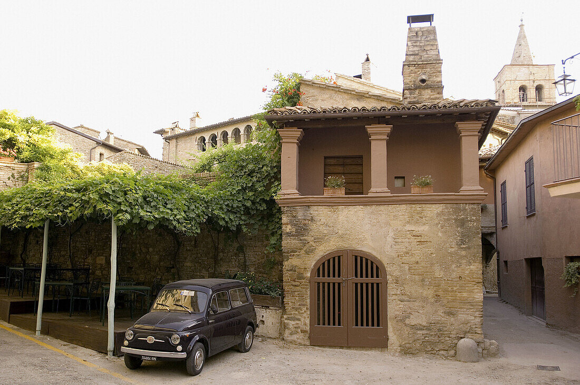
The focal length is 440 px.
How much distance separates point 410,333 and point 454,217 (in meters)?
2.88

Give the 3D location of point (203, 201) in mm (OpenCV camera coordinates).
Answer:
(-2338, 256, 11914)

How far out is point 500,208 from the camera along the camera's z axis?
20.3 meters

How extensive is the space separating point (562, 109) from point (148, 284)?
44.3 feet

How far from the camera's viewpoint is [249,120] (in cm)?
3222

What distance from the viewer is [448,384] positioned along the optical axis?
8.07m

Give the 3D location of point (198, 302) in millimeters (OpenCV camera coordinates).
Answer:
(-1817, 2179, 8781)

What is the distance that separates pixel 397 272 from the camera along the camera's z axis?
1042 centimetres

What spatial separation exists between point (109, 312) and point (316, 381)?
4575mm

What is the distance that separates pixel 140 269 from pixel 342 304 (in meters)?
7.30

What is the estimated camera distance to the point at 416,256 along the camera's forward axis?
1039 cm

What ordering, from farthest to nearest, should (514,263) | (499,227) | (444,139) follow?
(499,227) → (514,263) → (444,139)

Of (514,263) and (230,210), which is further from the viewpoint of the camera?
(514,263)

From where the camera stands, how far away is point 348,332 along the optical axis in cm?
1042

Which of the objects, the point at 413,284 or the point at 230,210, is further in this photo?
the point at 230,210

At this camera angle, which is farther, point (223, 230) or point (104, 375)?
point (223, 230)

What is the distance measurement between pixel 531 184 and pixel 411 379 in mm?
9588

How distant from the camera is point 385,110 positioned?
35.3 feet

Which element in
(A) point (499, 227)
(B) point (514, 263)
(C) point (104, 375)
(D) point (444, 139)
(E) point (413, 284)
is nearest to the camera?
(C) point (104, 375)

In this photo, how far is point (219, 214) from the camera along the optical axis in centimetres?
1205

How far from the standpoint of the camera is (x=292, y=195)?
36.2 ft

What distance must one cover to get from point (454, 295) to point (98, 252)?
38.7 feet

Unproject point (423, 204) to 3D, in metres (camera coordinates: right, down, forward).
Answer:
(3.16, 0.29, 10.48)
